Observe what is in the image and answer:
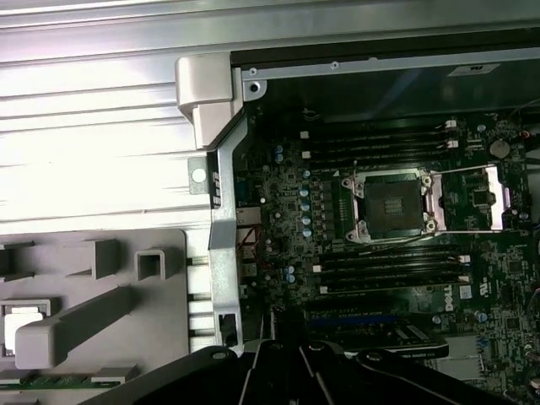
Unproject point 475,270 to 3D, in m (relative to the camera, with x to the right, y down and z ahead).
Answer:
(0.215, 0.064, 0.343)

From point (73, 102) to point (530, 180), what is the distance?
0.511m

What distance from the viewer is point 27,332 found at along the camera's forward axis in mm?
226

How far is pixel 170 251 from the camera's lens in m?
0.348

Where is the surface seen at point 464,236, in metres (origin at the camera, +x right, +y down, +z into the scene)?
(0.203, 0.029, 0.344)

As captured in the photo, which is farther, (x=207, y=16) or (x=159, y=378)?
(x=207, y=16)

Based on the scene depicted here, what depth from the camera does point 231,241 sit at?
0.664 ft

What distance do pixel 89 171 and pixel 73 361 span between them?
0.211 meters

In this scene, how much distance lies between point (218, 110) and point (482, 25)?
13.22 inches

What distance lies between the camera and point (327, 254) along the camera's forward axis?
1.125 ft

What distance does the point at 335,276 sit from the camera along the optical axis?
1.115ft

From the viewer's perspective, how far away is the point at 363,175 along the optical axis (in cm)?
34.7

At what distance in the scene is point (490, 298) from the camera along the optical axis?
342mm

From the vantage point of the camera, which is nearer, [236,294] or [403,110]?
[236,294]

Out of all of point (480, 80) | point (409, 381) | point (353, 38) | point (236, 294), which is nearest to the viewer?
point (409, 381)

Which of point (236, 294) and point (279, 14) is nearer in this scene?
point (236, 294)

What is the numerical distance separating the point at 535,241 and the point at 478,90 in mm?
172

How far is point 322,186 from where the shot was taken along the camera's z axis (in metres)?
0.342

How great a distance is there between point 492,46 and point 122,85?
0.350 m

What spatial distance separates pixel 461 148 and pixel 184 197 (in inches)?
11.84

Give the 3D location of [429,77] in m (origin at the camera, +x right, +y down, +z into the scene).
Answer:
(0.111, -0.091, 0.228)

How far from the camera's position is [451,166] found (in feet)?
1.137

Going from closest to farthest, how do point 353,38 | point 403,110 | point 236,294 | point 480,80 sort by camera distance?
1. point 236,294
2. point 480,80
3. point 403,110
4. point 353,38
